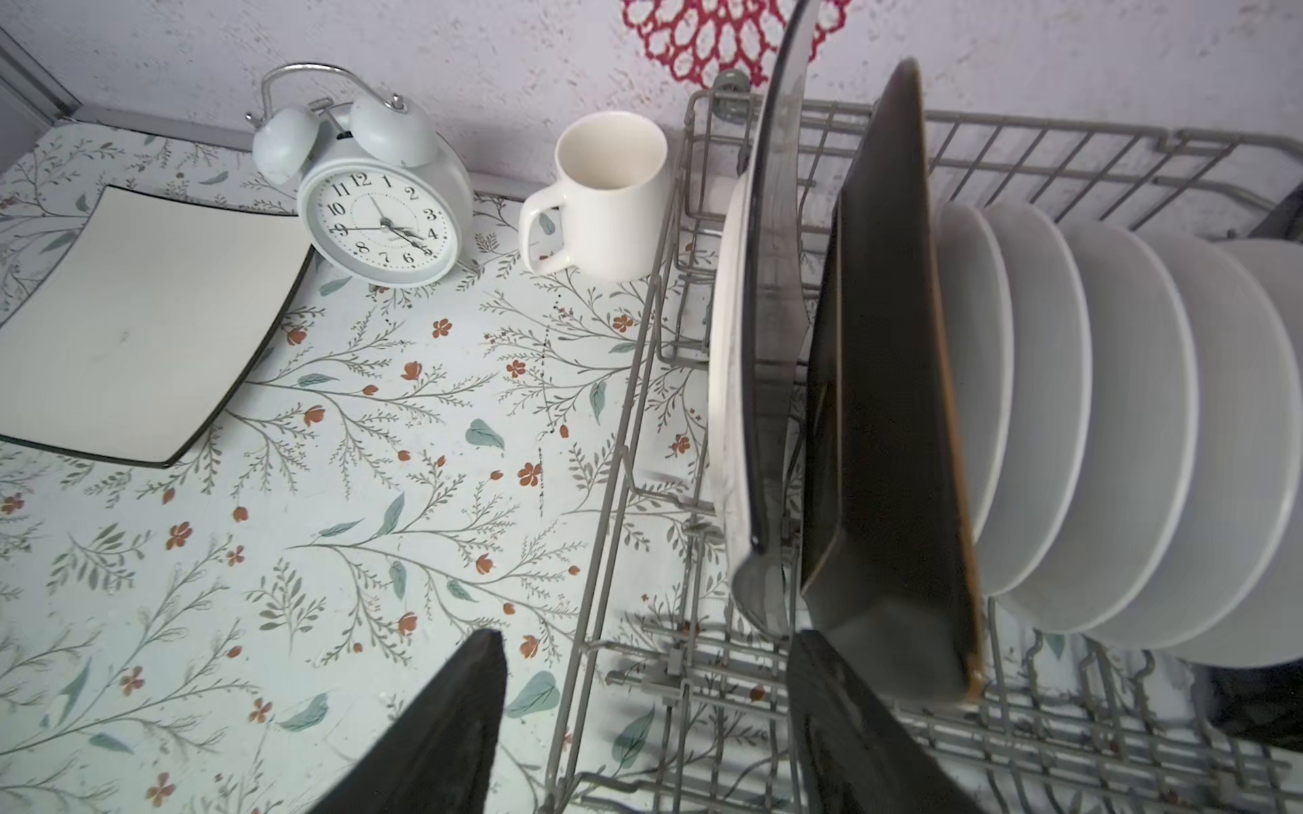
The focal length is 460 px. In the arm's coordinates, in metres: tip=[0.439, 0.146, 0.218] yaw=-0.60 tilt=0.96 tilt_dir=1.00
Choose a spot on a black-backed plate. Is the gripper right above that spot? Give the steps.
Black-backed plate: pixel (881, 386)
Spot straight below the gripper: (659, 661)
Gap right in the image ≈ 0.065 m
Gap up in the image ≈ 0.064 m
Image right, in the arm's axes = (cos(yaw), sin(yaw)) = (cos(-0.60), sin(-0.60)) = (0.825, -0.565)
Image up, in the arm's axes = (-sin(yaw), cos(yaw)) = (0.565, 0.825)
Move = gap right × image right + gap up × image up = 0.065 × (0.825, -0.565) + 0.064 × (0.565, 0.825) = (0.090, 0.016) m
New position = tip + move = (0.439, 0.146) + (0.090, 0.016) = (0.529, 0.162) m
Distance to move = √(0.090² + 0.016²) = 0.091 m
Lined up (within 0.02 m)? 0.091 ≥ 0.02, so no
